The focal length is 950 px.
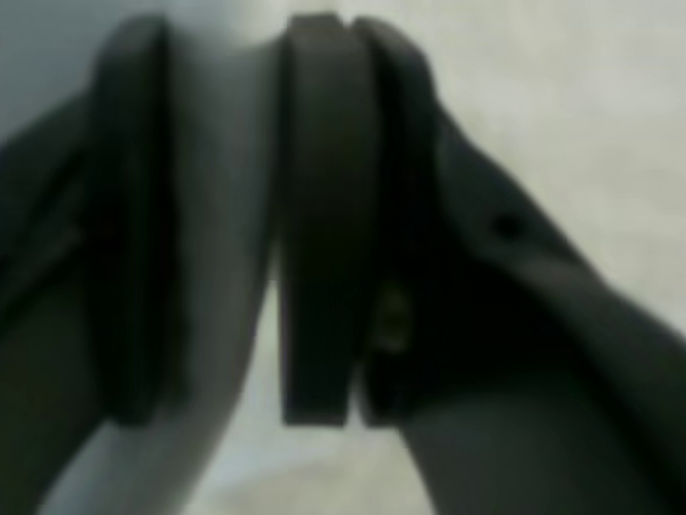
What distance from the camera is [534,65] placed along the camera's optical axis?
132 millimetres

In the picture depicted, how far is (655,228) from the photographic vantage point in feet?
0.46

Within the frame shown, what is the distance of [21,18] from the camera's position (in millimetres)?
109

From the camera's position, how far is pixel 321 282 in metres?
0.09

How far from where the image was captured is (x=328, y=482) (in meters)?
0.13

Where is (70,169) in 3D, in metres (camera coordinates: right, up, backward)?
(-0.027, 0.009, -0.091)

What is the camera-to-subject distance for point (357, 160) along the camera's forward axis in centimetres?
9.2

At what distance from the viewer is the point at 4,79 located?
0.362ft

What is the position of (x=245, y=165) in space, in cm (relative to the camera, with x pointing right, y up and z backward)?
(-1.0, 1.0, -10.0)

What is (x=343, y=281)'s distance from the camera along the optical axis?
0.305 ft

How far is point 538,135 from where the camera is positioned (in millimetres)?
134
